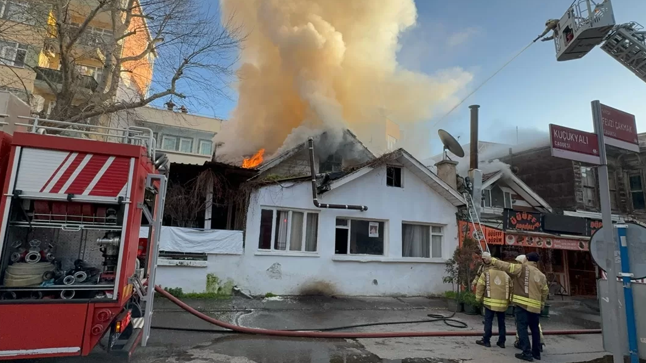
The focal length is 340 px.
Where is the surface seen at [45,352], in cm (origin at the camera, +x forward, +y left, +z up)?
(338, 284, -174)

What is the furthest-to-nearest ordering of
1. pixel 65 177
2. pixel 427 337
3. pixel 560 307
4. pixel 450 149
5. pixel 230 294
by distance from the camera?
pixel 450 149 → pixel 560 307 → pixel 230 294 → pixel 427 337 → pixel 65 177

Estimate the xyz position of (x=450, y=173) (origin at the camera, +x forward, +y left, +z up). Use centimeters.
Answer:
(1293, -484, 31)

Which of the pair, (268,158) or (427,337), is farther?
(268,158)

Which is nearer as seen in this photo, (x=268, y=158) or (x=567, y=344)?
(x=567, y=344)

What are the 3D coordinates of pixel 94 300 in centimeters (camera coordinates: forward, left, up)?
(360, 247, -128)

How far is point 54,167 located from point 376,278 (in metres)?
9.34

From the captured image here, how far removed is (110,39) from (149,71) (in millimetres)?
1776

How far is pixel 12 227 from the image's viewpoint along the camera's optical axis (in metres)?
3.51

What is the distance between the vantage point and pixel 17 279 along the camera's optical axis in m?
3.46

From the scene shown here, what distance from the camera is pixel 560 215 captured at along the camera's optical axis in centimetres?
1158

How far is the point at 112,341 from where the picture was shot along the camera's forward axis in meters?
3.86

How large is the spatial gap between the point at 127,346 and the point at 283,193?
263 inches

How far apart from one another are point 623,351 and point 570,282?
13.3 metres

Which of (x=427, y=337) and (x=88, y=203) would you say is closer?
(x=88, y=203)

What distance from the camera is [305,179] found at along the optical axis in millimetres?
10477

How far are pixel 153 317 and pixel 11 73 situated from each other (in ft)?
46.6

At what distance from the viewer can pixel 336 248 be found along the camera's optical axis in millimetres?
10926

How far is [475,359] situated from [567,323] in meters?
4.90

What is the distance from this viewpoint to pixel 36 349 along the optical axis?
335cm

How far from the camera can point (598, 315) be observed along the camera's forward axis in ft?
32.8

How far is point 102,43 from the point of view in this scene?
10385 mm

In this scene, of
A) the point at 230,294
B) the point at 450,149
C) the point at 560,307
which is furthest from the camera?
the point at 450,149
